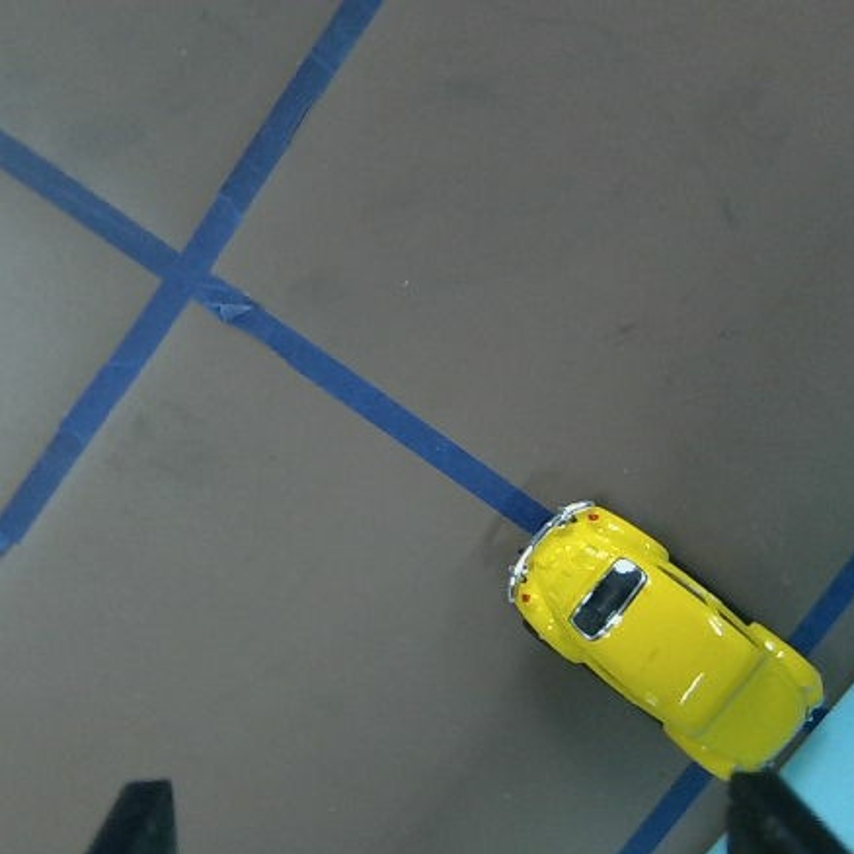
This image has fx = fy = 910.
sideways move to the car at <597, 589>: Right 5 centimetres.
